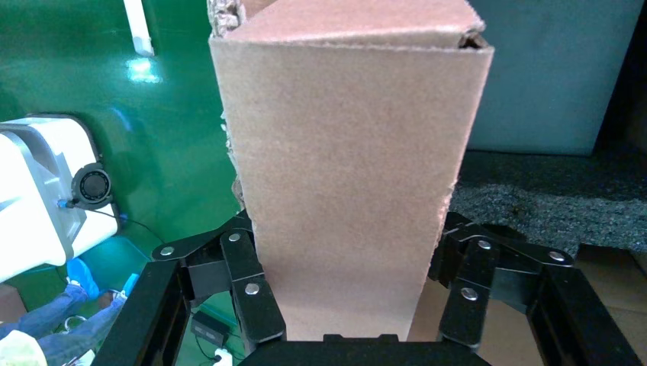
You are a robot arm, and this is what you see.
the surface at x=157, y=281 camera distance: 9.9 cm
